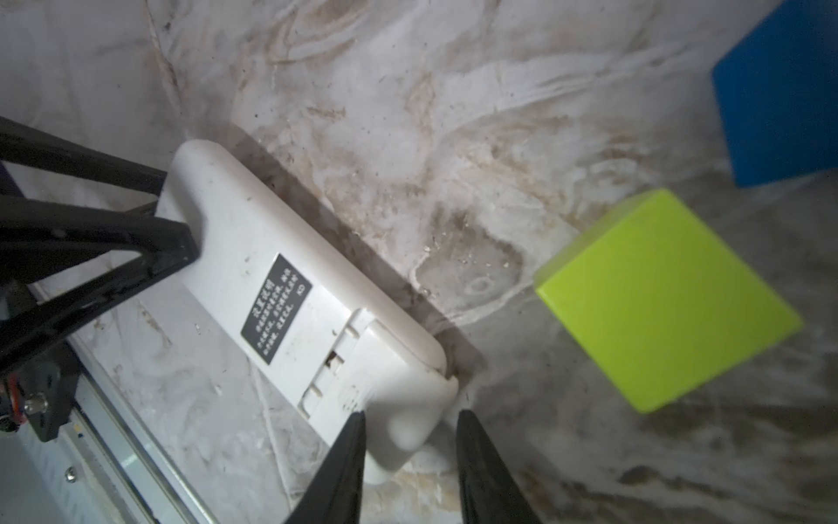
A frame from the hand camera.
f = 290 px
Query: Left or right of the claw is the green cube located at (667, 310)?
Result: right
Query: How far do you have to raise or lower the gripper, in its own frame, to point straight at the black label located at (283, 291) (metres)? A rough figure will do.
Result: up by 0.03 m
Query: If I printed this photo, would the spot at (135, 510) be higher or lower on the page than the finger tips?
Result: lower
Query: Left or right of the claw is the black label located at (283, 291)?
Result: left
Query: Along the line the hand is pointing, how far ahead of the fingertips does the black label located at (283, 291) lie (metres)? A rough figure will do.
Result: about 0.03 m
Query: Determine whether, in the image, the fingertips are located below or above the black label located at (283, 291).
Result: below
